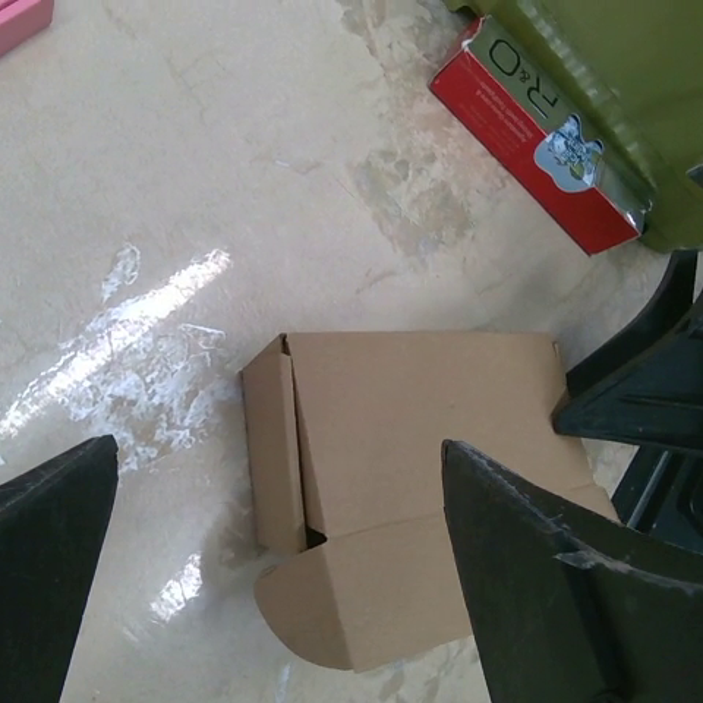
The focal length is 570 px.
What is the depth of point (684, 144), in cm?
38.9
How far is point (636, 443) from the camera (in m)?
0.294
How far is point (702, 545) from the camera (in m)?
0.432
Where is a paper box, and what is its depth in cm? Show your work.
Position in the image: (489, 84)
Edge pixels: (456, 47), (635, 236)
Span in pixels = sqrt((635 - 456)**2 + (236 - 47)**2) = 260 px
Actual span ~ 18.7 cm
Distance = focal length * actual span / span in pixels = 570 * 18.7 / 260 = 41.0 cm
